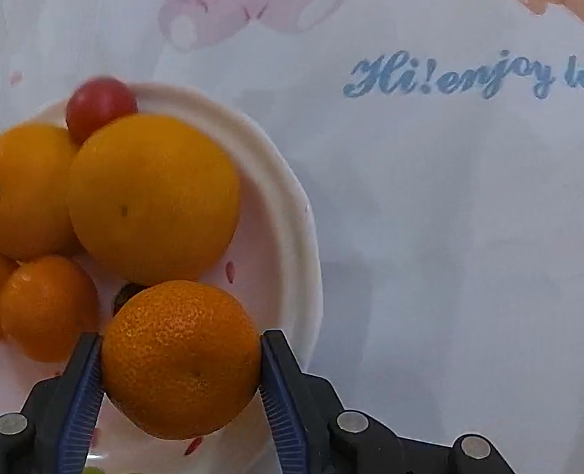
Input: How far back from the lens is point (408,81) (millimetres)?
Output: 162 millimeters
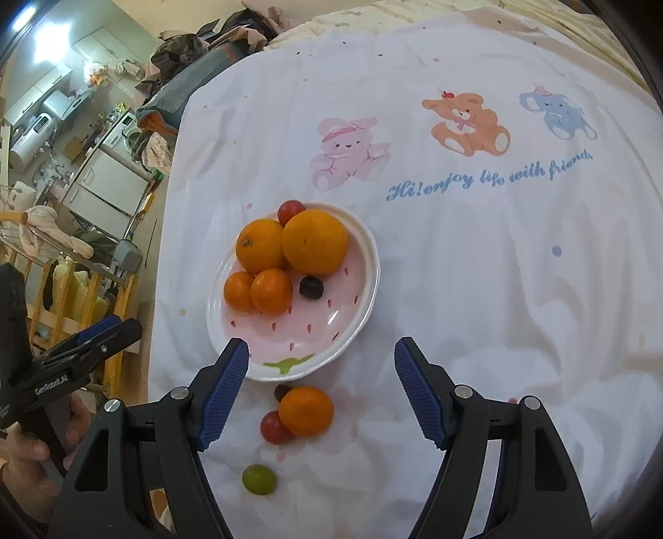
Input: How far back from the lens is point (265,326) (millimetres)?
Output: 264 millimeters
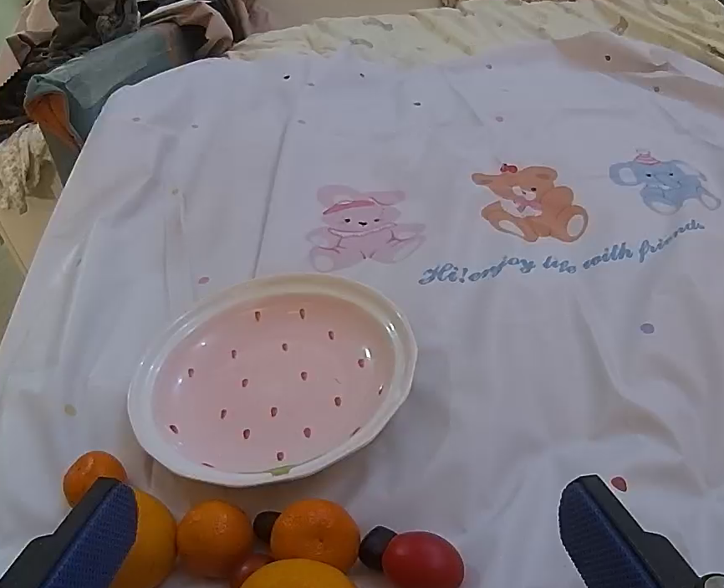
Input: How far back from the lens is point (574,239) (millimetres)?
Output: 428 millimeters
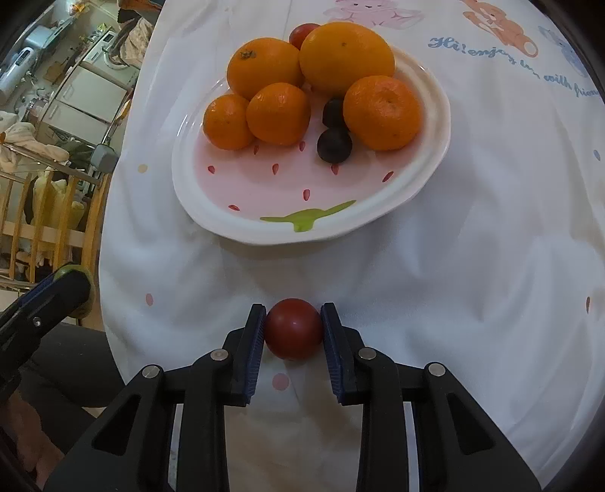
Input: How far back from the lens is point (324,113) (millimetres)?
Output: 130 millimeters
